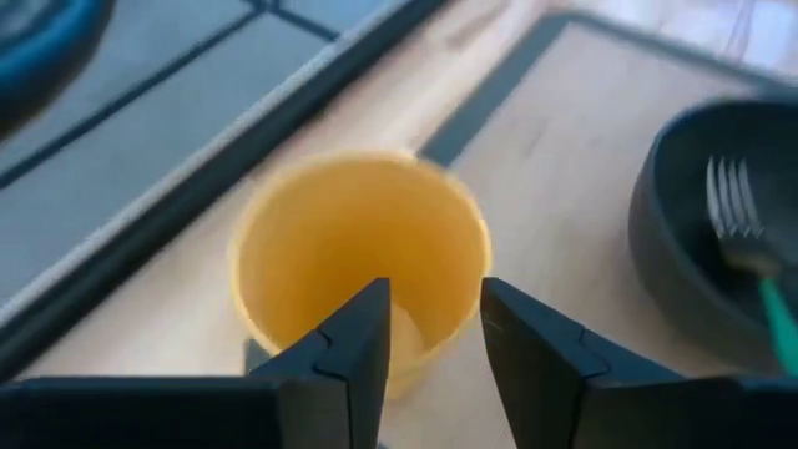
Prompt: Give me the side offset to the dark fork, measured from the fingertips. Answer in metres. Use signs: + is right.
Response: +0.183

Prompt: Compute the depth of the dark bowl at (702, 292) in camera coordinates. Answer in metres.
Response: 0.153

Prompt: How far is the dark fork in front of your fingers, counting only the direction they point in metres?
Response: 0.105

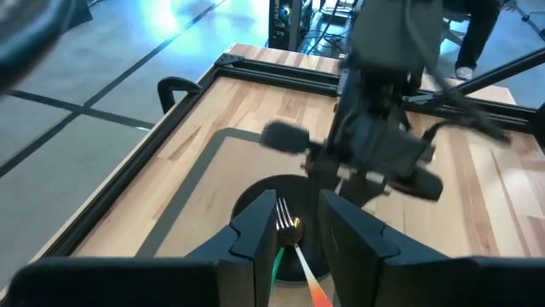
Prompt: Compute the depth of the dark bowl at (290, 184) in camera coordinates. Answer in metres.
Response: 0.395

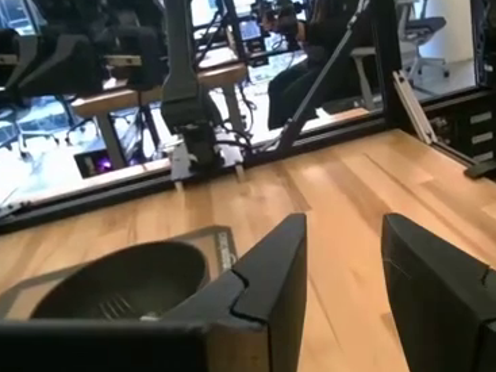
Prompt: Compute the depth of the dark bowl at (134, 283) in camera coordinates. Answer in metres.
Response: 0.436

